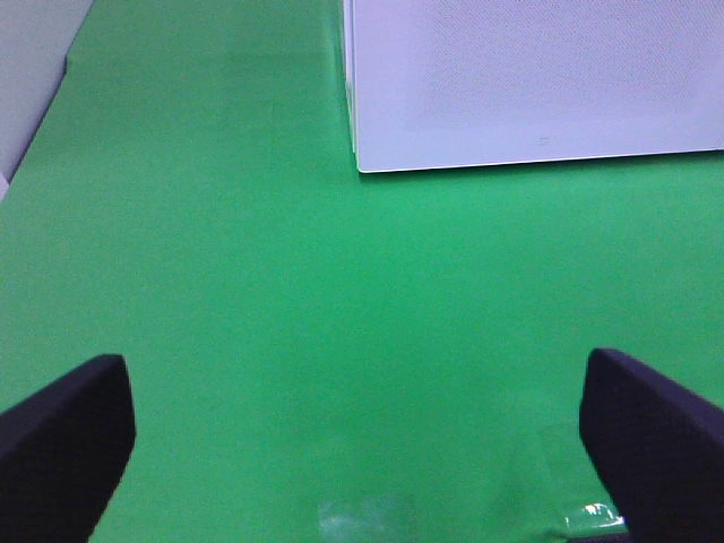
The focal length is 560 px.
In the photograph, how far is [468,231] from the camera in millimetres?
487

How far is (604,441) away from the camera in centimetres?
11.3

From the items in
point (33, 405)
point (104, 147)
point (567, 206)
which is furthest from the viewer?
point (104, 147)

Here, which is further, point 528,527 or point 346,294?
point 346,294

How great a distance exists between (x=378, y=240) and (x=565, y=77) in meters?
0.205

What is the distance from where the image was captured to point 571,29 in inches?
17.07

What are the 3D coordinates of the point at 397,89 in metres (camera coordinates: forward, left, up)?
(0.457, -0.031, 0.128)

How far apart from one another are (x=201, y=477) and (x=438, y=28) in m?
0.355

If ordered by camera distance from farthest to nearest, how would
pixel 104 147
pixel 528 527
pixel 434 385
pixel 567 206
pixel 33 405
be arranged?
pixel 104 147
pixel 567 206
pixel 434 385
pixel 528 527
pixel 33 405

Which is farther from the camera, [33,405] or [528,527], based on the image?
[528,527]

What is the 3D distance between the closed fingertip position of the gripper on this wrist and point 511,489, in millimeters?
266

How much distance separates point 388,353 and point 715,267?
27.5 centimetres

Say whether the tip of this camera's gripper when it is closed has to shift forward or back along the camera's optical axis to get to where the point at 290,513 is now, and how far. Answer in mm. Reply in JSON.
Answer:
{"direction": "forward", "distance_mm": 215}

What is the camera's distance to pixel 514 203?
0.509m

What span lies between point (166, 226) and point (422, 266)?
0.757ft

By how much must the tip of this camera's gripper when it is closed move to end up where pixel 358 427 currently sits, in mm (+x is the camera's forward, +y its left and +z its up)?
(250, 1, -88)

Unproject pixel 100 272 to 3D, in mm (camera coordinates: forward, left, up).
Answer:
(468, 216, -21)

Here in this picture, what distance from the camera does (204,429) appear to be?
14.69 inches

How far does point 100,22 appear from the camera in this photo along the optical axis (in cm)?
76.5

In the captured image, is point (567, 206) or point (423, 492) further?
point (567, 206)

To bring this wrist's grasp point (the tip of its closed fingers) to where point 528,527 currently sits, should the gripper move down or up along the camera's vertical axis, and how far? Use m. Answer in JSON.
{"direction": "down", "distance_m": 0.131}

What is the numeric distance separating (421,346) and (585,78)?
26.2 cm

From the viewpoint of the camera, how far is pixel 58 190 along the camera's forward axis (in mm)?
539

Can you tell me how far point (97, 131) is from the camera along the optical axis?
0.599 metres

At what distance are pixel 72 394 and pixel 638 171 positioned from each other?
544 millimetres

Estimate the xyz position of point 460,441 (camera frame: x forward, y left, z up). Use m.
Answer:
(0.362, -0.065, -0.126)

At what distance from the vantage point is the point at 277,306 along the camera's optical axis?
439 mm
